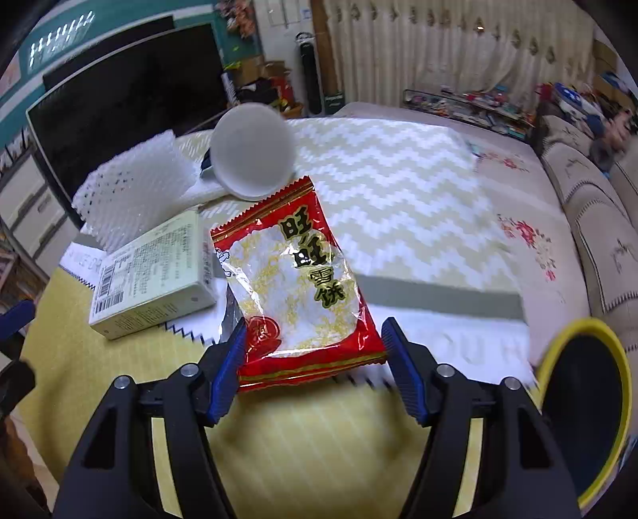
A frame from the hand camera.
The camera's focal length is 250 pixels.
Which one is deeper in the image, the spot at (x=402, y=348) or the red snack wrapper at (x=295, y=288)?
the red snack wrapper at (x=295, y=288)
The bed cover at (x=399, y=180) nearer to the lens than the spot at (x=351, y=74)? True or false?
true
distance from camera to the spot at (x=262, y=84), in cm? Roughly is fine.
about 161 centimetres
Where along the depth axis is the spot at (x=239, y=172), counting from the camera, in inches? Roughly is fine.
about 9 inches
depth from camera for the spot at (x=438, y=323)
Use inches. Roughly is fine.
about 5 inches
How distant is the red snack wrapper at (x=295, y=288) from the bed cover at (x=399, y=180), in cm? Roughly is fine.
about 17 centimetres
